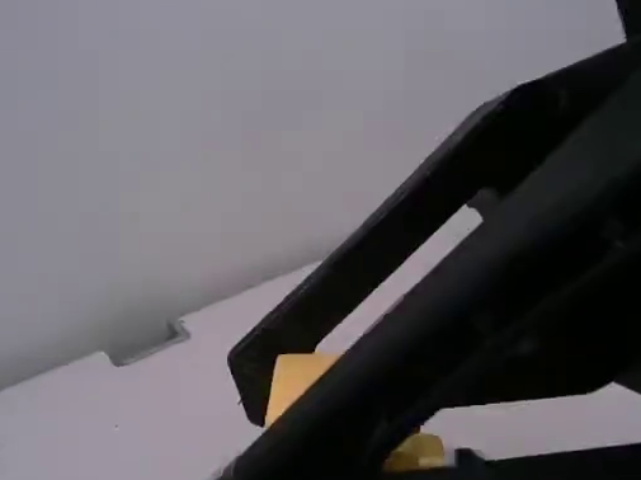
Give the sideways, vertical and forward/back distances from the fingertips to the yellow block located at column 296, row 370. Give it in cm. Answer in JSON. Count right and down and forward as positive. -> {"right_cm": -1.0, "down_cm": -2.6, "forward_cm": -0.1}
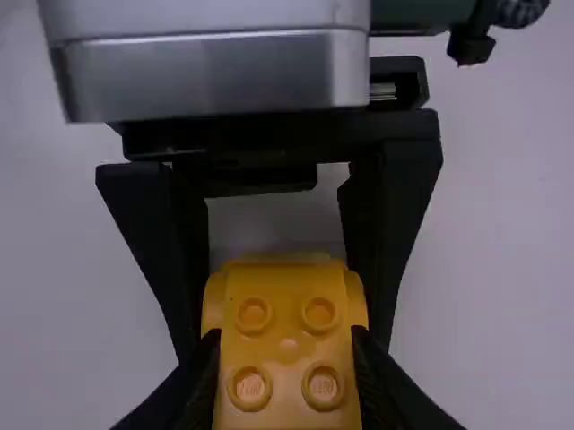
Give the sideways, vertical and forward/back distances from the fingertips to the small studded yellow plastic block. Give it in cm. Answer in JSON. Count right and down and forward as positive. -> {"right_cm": -0.1, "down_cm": -1.3, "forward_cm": 0.0}
